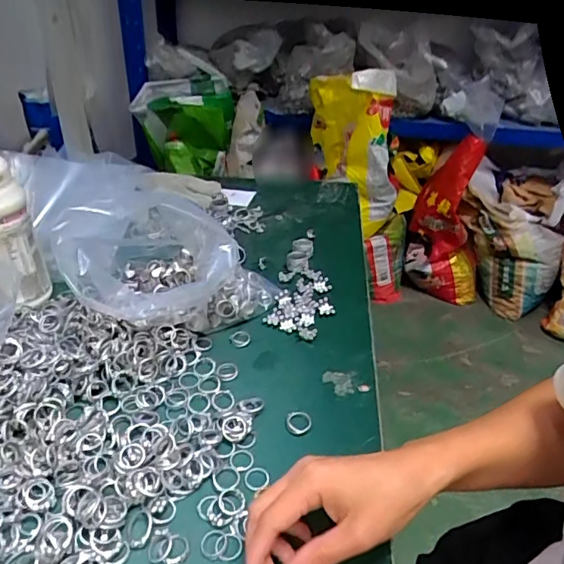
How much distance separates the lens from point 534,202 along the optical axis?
173.9cm

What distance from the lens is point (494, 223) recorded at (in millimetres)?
1695

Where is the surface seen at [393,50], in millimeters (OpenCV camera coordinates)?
(363, -756, 1632)

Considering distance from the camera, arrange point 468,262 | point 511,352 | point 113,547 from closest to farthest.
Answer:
1. point 113,547
2. point 511,352
3. point 468,262

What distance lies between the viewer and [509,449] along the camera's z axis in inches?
14.09

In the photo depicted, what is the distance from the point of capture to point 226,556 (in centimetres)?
34.9

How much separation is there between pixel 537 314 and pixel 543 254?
22.8cm

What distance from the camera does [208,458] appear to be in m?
0.406

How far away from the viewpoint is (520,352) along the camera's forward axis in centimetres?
162.5

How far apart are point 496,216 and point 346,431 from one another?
1.457 m

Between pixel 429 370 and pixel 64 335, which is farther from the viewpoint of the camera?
pixel 429 370

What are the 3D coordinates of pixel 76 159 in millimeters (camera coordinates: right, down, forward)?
(-296, -176, 718)

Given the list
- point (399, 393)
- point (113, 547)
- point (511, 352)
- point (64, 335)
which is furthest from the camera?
point (511, 352)

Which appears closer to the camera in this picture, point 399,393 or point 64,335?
point 64,335

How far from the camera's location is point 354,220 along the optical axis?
2.509 ft

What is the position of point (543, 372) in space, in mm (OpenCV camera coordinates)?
(807, 279, 1540)

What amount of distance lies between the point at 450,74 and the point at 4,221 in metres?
1.602

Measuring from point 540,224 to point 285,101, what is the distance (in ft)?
3.221

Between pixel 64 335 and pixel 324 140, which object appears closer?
pixel 64 335

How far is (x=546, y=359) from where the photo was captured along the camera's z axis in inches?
62.42

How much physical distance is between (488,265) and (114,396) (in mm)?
1630

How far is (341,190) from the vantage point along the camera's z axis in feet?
2.770

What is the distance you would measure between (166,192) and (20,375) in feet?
1.230
